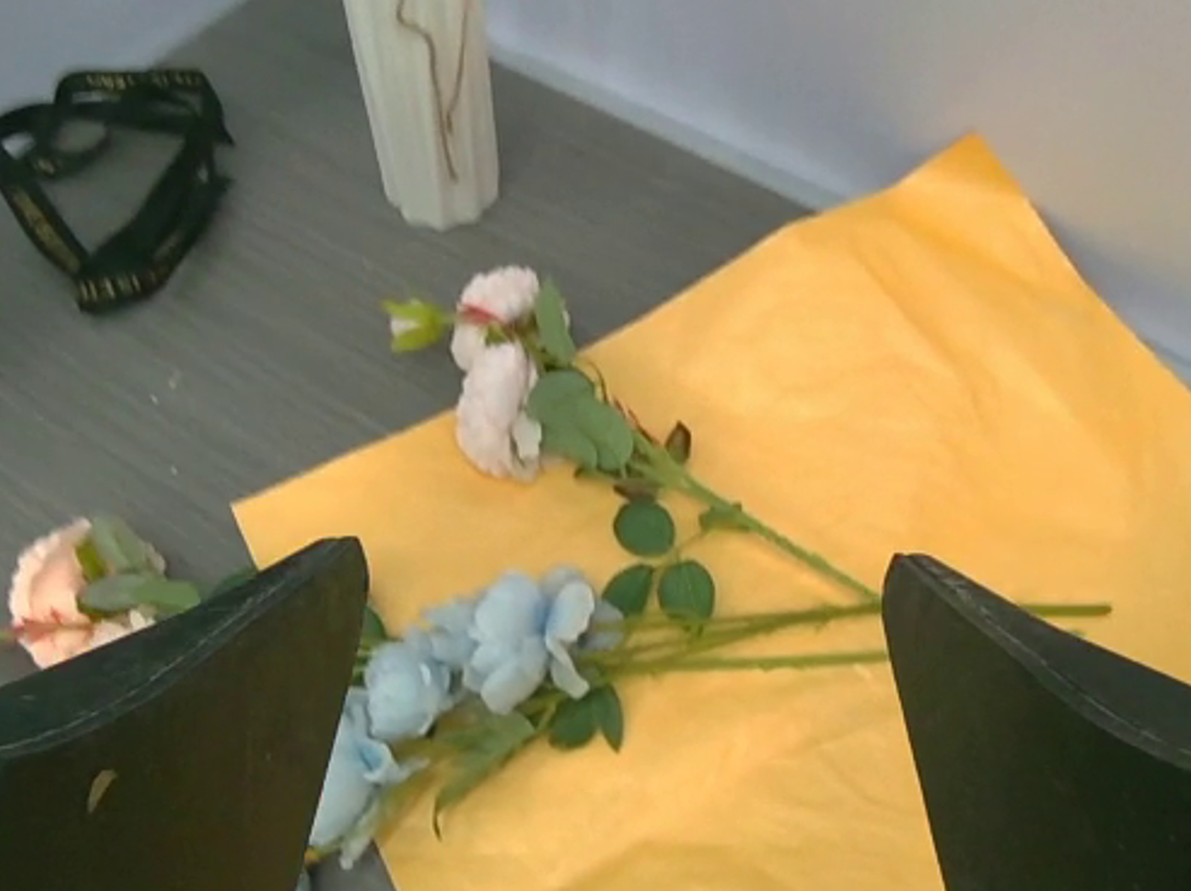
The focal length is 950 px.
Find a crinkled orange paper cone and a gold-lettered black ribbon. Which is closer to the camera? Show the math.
Crinkled orange paper cone: pixel (904, 375), depth ≈ 59.7 cm
Gold-lettered black ribbon: pixel (175, 102), depth ≈ 70.3 cm
Compare the depths: 59.7 < 70.3
Closer: crinkled orange paper cone
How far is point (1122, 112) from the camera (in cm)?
56.2
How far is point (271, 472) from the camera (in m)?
0.56
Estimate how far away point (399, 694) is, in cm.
43.1
